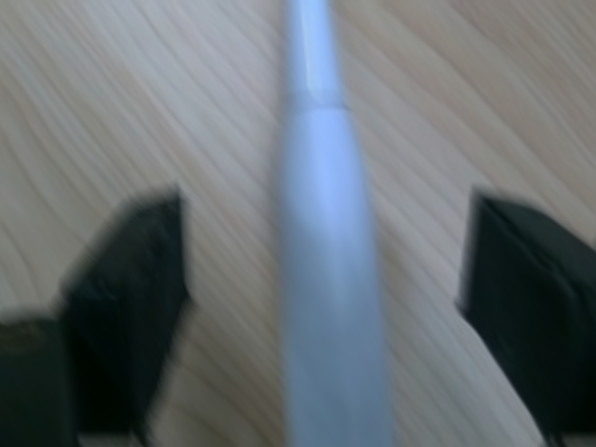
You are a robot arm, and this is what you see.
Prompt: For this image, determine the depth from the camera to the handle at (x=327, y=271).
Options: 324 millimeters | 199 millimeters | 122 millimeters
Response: 122 millimeters

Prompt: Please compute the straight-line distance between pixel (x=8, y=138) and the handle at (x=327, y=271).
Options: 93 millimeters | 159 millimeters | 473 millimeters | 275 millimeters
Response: 93 millimeters

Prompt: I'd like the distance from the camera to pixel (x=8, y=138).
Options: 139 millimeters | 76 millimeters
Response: 139 millimeters

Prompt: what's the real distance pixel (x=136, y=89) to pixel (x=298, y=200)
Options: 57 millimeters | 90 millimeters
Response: 57 millimeters

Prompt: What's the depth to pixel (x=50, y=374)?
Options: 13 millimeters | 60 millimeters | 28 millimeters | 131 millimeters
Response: 60 millimeters

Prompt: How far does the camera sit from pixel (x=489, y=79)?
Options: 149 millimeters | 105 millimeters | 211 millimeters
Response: 149 millimeters

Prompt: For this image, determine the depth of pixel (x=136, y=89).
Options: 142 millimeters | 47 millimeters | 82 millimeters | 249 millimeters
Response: 142 millimeters

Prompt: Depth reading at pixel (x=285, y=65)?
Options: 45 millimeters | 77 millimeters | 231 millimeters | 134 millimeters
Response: 134 millimeters

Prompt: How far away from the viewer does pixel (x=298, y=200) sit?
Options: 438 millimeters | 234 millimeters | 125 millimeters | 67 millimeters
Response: 125 millimeters

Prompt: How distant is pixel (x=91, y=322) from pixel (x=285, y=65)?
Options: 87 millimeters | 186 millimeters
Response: 87 millimeters

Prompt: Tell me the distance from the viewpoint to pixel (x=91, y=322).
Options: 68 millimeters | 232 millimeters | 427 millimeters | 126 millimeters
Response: 68 millimeters

